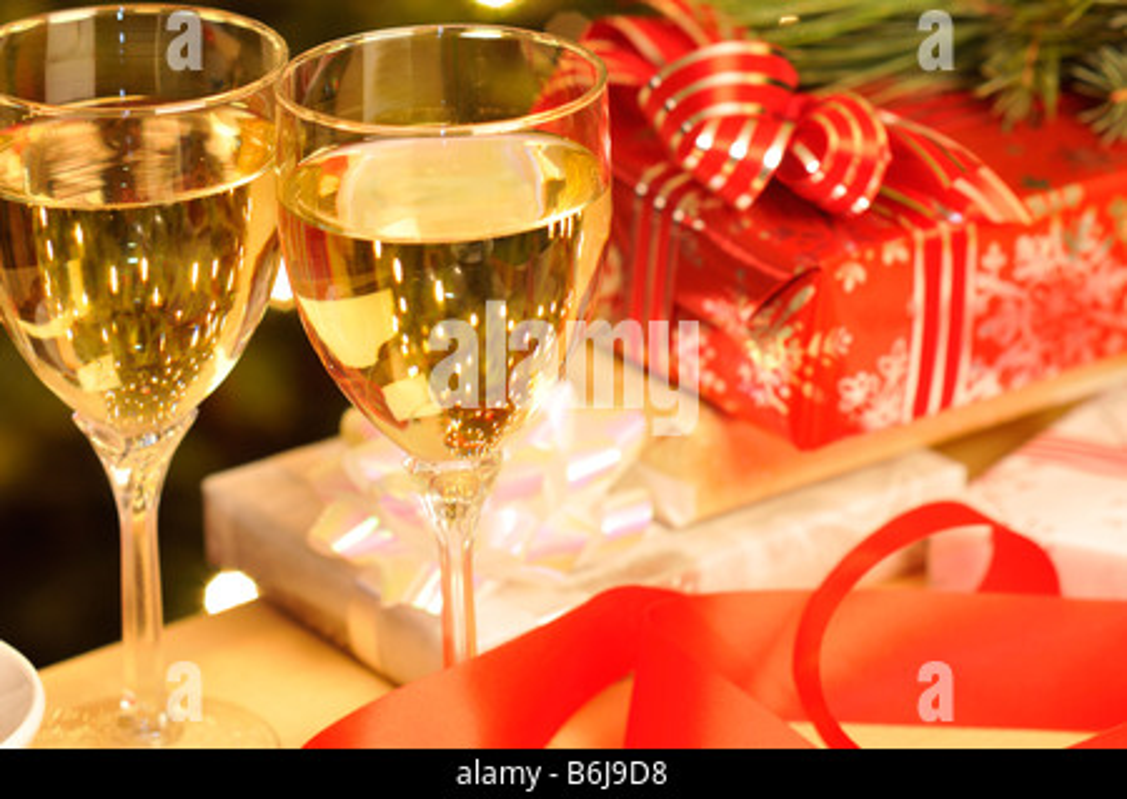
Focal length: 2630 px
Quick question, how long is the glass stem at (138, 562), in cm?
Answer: 7.5
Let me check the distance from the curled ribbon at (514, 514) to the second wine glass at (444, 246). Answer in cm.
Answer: 14.4
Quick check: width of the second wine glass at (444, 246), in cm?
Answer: 7.0
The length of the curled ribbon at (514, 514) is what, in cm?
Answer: 9.0
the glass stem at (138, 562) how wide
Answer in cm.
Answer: 0.9
